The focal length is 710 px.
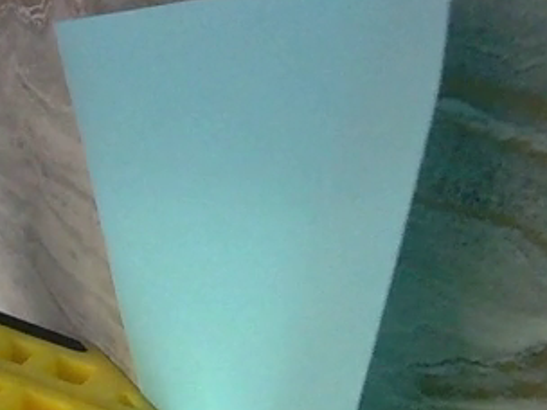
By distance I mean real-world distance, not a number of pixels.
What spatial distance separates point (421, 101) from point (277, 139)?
0.022 metres

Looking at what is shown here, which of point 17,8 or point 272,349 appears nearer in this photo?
point 272,349

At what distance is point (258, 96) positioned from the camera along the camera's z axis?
0.088m

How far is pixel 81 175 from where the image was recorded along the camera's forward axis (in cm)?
15.1

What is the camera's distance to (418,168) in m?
0.072

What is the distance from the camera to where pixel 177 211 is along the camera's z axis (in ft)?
0.365

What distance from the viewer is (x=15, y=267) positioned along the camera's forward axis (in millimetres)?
209

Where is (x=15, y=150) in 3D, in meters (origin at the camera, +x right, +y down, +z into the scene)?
(-0.069, -0.015, 0.184)

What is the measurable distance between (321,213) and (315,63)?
0.66 inches

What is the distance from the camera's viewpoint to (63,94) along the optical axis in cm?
15.0

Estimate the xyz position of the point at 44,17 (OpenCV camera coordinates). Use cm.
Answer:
(-4.9, -4.0, 14.9)

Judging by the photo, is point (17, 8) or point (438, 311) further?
point (17, 8)

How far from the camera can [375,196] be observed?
75 millimetres

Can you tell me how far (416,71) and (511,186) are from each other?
1.4cm

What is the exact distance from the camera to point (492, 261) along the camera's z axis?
0.071 metres

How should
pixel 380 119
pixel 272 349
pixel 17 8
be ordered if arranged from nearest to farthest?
pixel 380 119, pixel 272 349, pixel 17 8

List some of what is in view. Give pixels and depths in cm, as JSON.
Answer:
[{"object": "doubled sheet", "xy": [267, 202], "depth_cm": 9.1}]
